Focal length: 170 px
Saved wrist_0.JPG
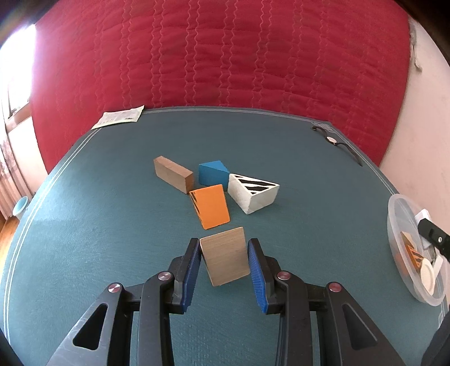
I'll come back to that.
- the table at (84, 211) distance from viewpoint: 169 mm
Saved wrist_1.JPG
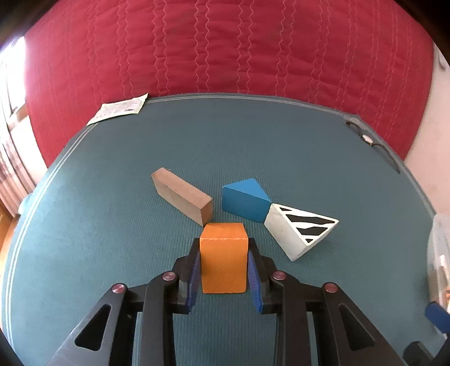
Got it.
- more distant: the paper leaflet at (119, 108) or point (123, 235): the paper leaflet at (119, 108)
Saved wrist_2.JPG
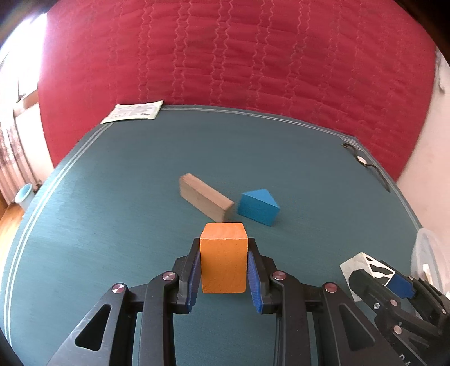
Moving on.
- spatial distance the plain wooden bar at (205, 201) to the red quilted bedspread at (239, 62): 387 mm
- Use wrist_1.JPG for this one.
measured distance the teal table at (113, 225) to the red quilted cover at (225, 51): 414 mm
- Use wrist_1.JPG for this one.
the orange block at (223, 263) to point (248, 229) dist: 45 mm
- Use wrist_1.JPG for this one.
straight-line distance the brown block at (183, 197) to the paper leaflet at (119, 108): 350 mm
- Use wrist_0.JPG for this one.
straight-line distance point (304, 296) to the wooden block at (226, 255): 63 mm
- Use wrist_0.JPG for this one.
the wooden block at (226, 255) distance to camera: 112 mm
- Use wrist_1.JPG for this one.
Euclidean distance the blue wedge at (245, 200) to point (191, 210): 42 mm
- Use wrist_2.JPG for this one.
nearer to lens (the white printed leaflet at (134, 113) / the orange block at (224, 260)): the orange block
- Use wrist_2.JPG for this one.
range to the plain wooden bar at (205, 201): 163 mm
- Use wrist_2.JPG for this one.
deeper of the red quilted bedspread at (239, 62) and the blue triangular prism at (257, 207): the red quilted bedspread
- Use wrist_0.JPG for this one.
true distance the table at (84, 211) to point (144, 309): 193 mm
